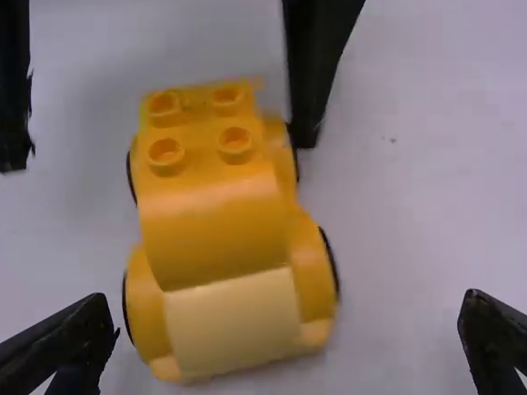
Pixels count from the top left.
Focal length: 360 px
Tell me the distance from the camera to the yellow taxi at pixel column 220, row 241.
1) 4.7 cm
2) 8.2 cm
2) 8.2 cm
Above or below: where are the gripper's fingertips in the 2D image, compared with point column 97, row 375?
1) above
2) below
1) above
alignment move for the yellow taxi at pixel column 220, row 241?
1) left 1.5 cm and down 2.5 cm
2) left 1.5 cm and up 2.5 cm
2) left 1.5 cm and up 2.5 cm
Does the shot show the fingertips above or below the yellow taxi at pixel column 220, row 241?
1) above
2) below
2) below
